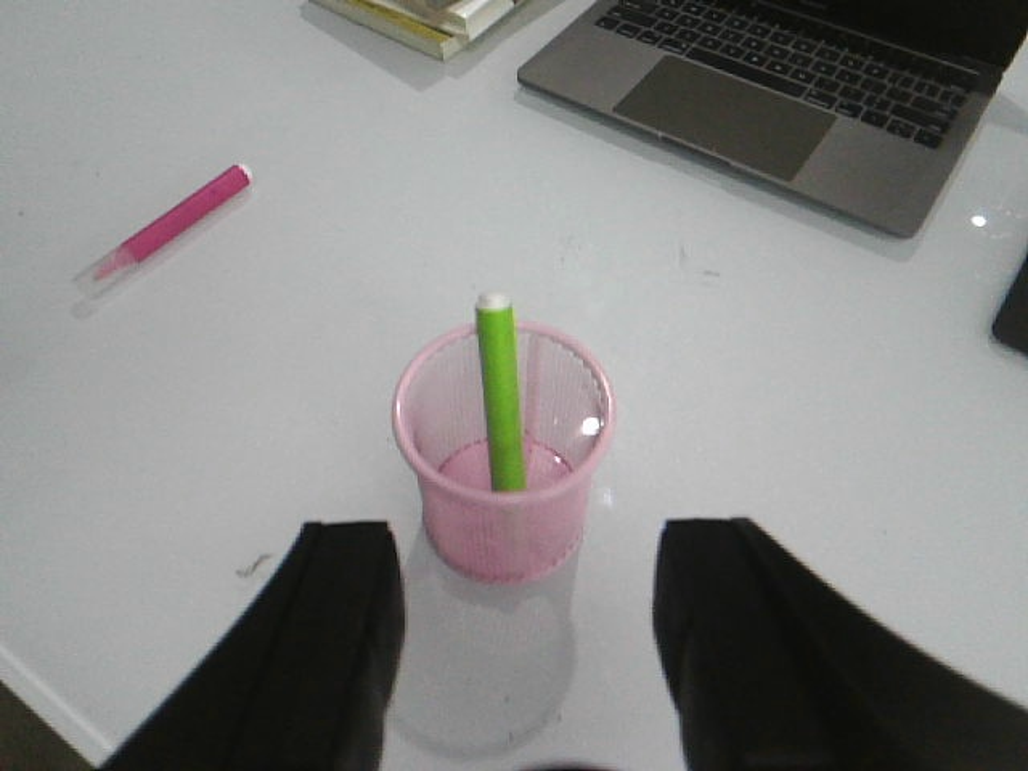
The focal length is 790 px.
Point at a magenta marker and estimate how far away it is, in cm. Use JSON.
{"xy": [122, 261], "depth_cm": 48.6}
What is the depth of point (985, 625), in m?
0.365
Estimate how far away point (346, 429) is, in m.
0.426
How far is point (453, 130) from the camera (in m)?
0.573
